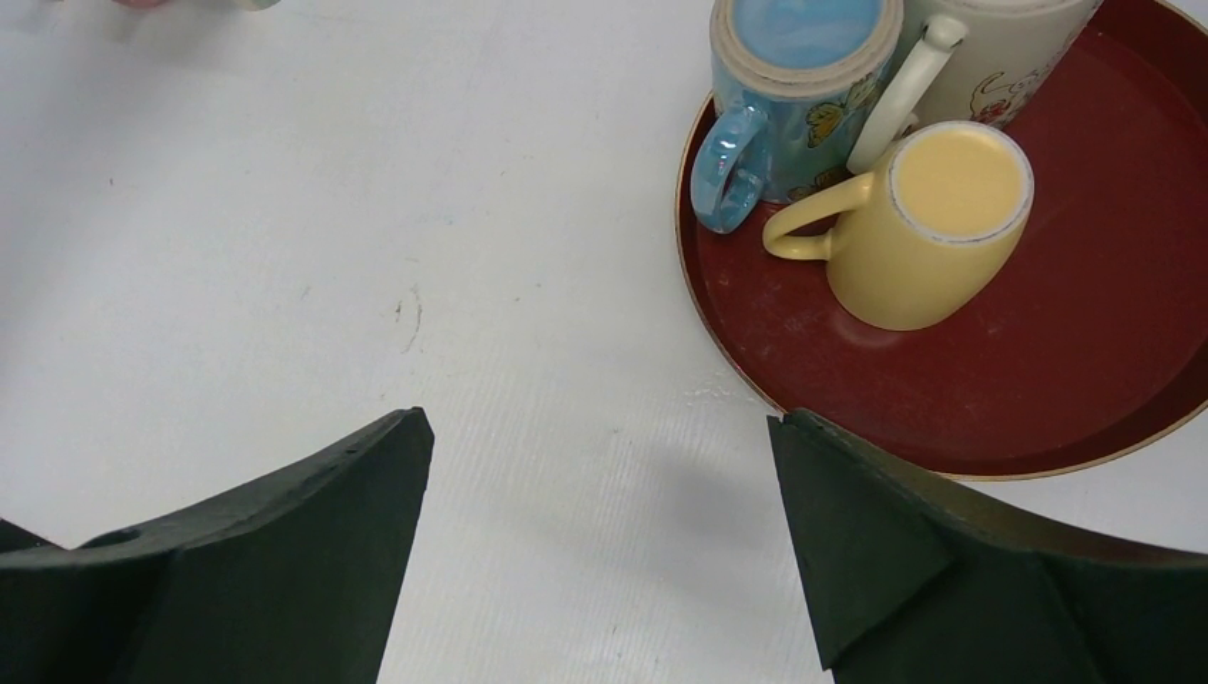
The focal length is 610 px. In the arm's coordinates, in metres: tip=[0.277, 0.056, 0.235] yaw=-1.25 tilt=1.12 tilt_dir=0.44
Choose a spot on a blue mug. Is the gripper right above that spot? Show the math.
Blue mug: pixel (798, 86)
Where the gripper would land: (683, 454)
Offset right in the picture ≈ 0.067 m
Offset up in the picture ≈ 0.153 m
Picture right, in the arm's axes = (cos(yaw), sin(yaw)) = (cos(-1.25), sin(-1.25)) = (0.315, -0.949)
Picture up, in the arm's axes = (-sin(yaw), cos(yaw)) = (0.949, 0.315)
Move = offset right * picture right + offset up * picture up = 0.067 * (0.315, -0.949) + 0.153 * (0.949, 0.315) = (0.166, -0.015) m
New position = tip + move = (0.277, 0.056) + (0.166, -0.015) = (0.443, 0.041) m
Length of the move = sqrt(0.166^2 + (-0.015)^2) = 0.167 m
Lined up (within 0.02 m)? 0.167 >= 0.02, so no
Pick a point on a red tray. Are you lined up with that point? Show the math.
Red tray: pixel (1084, 384)
Where the gripper would land: (683, 454)
Offset right in the picture ≈ 0.212 m
Offset up in the picture ≈ 0.034 m
Picture right, in the arm's axes = (cos(yaw), sin(yaw)) = (cos(-1.25), sin(-1.25)) = (0.315, -0.949)
Picture up, in the arm's axes = (-sin(yaw), cos(yaw)) = (0.949, 0.315)
Move = offset right * picture right + offset up * picture up = 0.212 * (0.315, -0.949) + 0.034 * (0.949, 0.315) = (0.099, -0.190) m
New position = tip + move = (0.277, 0.056) + (0.099, -0.190) = (0.376, -0.134) m
Length of the move = sqrt(0.099^2 + (-0.190)^2) = 0.214 m
Lined up (within 0.02 m)? 0.214 >= 0.02, so no
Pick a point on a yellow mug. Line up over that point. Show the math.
Yellow mug: pixel (933, 223)
Where the gripper would land: (683, 454)
Offset right in the picture ≈ 0.117 m
Offset up in the picture ≈ 0.088 m
Picture right, in the arm's axes = (cos(yaw), sin(yaw)) = (cos(-1.25), sin(-1.25)) = (0.315, -0.949)
Picture up, in the arm's axes = (-sin(yaw), cos(yaw)) = (0.949, 0.315)
Move = offset right * picture right + offset up * picture up = 0.117 * (0.315, -0.949) + 0.088 * (0.949, 0.315) = (0.120, -0.083) m
New position = tip + move = (0.277, 0.056) + (0.120, -0.083) = (0.397, -0.027) m
Length of the move = sqrt(0.120^2 + (-0.083)^2) = 0.146 m
Lined up before the move (within 0.02 m)? 0.146 >= 0.02, so no
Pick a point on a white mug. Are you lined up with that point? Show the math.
White mug: pixel (996, 49)
Where the gripper would land: (683, 454)
Offset right in the picture ≈ 0.156 m
Offset up in the picture ≈ 0.175 m
Picture right, in the arm's axes = (cos(yaw), sin(yaw)) = (cos(-1.25), sin(-1.25)) = (0.315, -0.949)
Picture up, in the arm's axes = (-sin(yaw), cos(yaw)) = (0.949, 0.315)
Move = offset right * picture right + offset up * picture up = 0.156 * (0.315, -0.949) + 0.175 * (0.949, 0.315) = (0.215, -0.093) m
New position = tip + move = (0.277, 0.056) + (0.215, -0.093) = (0.492, -0.037) m
Length of the move = sqrt(0.215^2 + (-0.093)^2) = 0.234 m
Lined up (within 0.02 m)? 0.234 >= 0.02, so no
